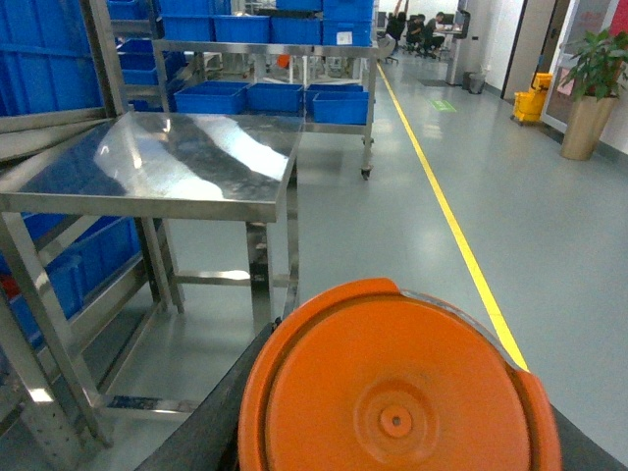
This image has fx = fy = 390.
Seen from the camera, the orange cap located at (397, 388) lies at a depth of 0.066 metres.
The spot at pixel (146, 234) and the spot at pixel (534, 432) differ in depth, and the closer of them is the spot at pixel (534, 432).
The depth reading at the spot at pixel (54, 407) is 0.928 metres.
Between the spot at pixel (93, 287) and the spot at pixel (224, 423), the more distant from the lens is the spot at pixel (93, 287).
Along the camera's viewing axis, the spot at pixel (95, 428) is 1.036 metres out.
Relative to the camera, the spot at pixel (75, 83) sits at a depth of 1.083 metres.
